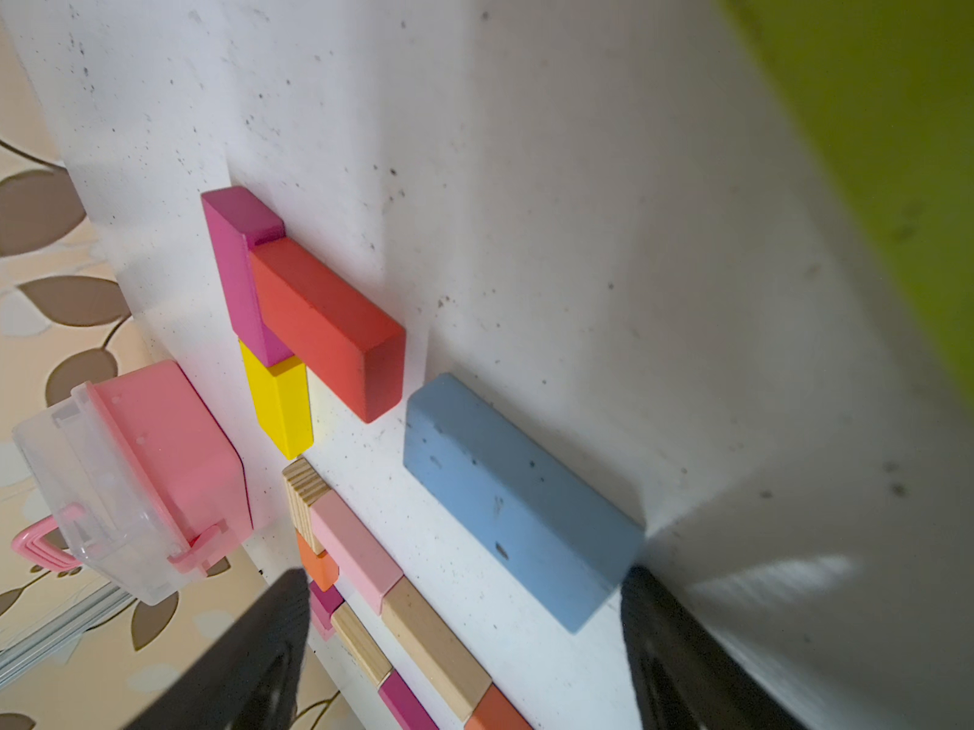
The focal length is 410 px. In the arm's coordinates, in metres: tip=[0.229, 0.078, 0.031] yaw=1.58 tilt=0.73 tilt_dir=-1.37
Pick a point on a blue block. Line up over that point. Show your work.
Blue block: pixel (553, 530)
Where the gripper would land: (497, 552)
Error right in the image ~ 0.013 m
Error up in the image ~ 0.019 m
Image right, in the arm's axes = (cos(yaw), sin(yaw)) = (cos(1.58), sin(1.58)) = (-0.009, 1.000)
Image up, in the arm's axes = (-sin(yaw), cos(yaw)) = (-1.000, -0.009)
Move = error right * image right + error up * image up = 0.013 * (-0.009, 1.000) + 0.019 * (-1.000, -0.009) = (-0.019, 0.013) m
Goal = tip + move = (0.229, 0.078) + (-0.019, 0.013) = (0.210, 0.091) m
Length of the move = sqrt((-0.019)**2 + 0.013**2) = 0.023 m
Lined up before the move (within 0.02 m)? 0.023 >= 0.02, so no
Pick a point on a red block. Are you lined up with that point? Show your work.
Red block: pixel (333, 328)
Where the gripper would land: (497, 552)
Error right in the image ~ -0.060 m
Error up in the image ~ 0.037 m
Image right, in the arm's axes = (cos(yaw), sin(yaw)) = (cos(1.58), sin(1.58)) = (-0.009, 1.000)
Image up, in the arm's axes = (-sin(yaw), cos(yaw)) = (-1.000, -0.009)
Move = error right * image right + error up * image up = -0.060 * (-0.009, 1.000) + 0.037 * (-1.000, -0.009) = (-0.036, -0.060) m
Goal = tip + move = (0.229, 0.078) + (-0.036, -0.060) = (0.193, 0.018) m
Length of the move = sqrt((-0.036)**2 + (-0.060)**2) = 0.070 m
Lined up (within 0.02 m)? 0.070 >= 0.02, so no
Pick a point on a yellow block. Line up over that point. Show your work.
Yellow block: pixel (277, 384)
Where the gripper would land: (497, 552)
Error right in the image ~ -0.120 m
Error up in the image ~ -0.013 m (as if seen from straight overhead; perspective puts the point's pixel above the landing spot)
Image right, in the arm's axes = (cos(yaw), sin(yaw)) = (cos(1.58), sin(1.58)) = (-0.009, 1.000)
Image up, in the arm's axes = (-sin(yaw), cos(yaw)) = (-1.000, -0.009)
Move = error right * image right + error up * image up = -0.120 * (-0.009, 1.000) + (-0.013) * (-1.000, -0.009) = (0.014, -0.120) m
Goal = tip + move = (0.229, 0.078) + (0.014, -0.120) = (0.243, -0.042) m
Length of the move = sqrt(0.014**2 + (-0.120)**2) = 0.121 m
Lined up before the move (within 0.02 m)? 0.121 >= 0.02, so no
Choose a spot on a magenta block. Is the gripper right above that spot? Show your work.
Magenta block: pixel (244, 224)
Where the gripper would land: (497, 552)
Error right in the image ~ -0.113 m
Error up in the image ~ 0.053 m
Image right, in the arm's axes = (cos(yaw), sin(yaw)) = (cos(1.58), sin(1.58)) = (-0.009, 1.000)
Image up, in the arm's axes = (-sin(yaw), cos(yaw)) = (-1.000, -0.009)
Move = error right * image right + error up * image up = -0.113 * (-0.009, 1.000) + 0.053 * (-1.000, -0.009) = (-0.052, -0.113) m
Goal = tip + move = (0.229, 0.078) + (-0.052, -0.113) = (0.177, -0.035) m
Length of the move = sqrt((-0.052)**2 + (-0.113)**2) = 0.124 m
Lined up (within 0.02 m)? 0.124 >= 0.02, so no
